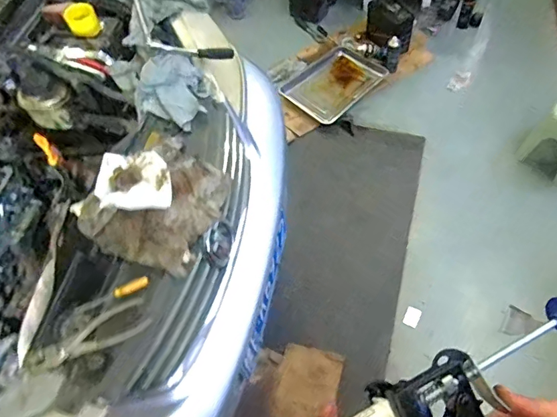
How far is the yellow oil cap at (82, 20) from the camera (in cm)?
115.2
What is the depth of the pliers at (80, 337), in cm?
77.8
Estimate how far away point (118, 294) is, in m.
0.82
